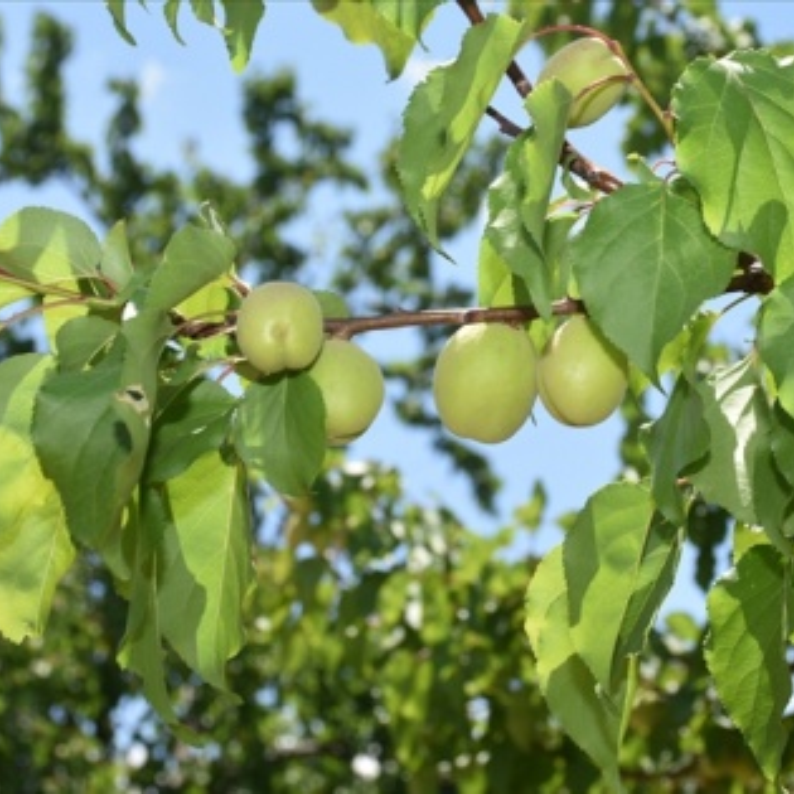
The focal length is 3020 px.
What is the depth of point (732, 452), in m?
0.78
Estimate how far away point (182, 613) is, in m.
0.83
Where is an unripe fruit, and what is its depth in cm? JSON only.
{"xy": [485, 381], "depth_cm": 84.8}
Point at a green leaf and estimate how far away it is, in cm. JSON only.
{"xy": [13, 505], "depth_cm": 83.3}
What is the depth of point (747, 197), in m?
0.78
